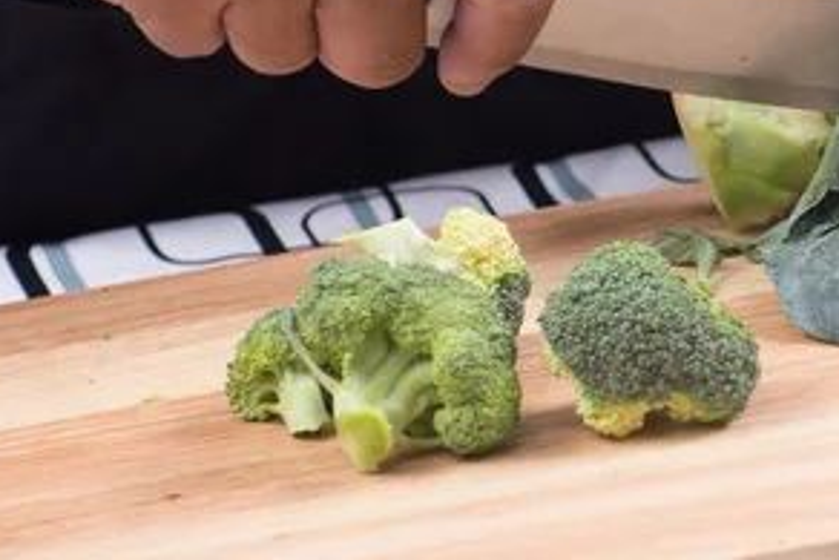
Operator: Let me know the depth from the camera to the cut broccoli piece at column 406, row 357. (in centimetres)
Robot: 86.2 cm
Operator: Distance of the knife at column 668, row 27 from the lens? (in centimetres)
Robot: 94.2 cm
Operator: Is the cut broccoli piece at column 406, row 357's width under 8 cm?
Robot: Yes
